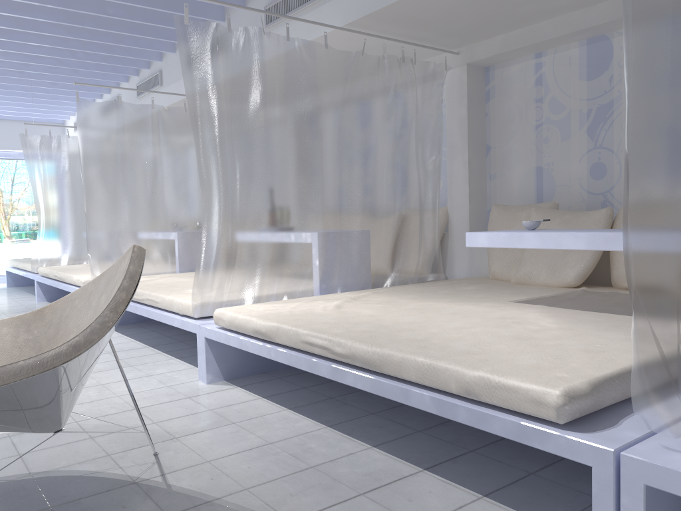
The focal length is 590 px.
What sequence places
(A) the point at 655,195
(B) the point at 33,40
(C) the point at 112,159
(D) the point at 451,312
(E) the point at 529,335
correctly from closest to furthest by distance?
(A) the point at 655,195 < (E) the point at 529,335 < (D) the point at 451,312 < (C) the point at 112,159 < (B) the point at 33,40

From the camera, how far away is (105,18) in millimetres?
4909

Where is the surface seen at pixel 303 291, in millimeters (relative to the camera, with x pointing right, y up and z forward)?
(-214, -210, 3425)

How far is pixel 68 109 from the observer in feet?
27.3

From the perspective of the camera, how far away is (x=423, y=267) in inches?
161

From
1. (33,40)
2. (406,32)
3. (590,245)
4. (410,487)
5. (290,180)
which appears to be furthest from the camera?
(33,40)

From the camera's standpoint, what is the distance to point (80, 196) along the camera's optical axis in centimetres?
683

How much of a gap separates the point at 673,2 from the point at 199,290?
2.41 metres

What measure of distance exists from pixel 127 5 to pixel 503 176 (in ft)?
10.6

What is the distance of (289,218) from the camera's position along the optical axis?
3.39 m

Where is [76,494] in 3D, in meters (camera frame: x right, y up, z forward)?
(-0.82, -0.74, 1.83)

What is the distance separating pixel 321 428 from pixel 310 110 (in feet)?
6.07

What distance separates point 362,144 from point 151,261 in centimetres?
244

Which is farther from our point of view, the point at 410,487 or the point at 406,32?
the point at 406,32

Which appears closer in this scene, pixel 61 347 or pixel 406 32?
pixel 61 347

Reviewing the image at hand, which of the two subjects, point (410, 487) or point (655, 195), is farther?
point (410, 487)

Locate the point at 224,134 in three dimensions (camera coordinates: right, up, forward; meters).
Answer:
(-0.60, 0.63, 3.07)

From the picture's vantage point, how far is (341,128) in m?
3.62

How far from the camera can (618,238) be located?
2.08 metres

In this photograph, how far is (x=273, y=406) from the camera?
8.62 feet

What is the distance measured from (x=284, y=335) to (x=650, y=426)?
1425 millimetres

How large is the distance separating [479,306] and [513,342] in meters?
0.77

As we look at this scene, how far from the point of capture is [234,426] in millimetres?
2386
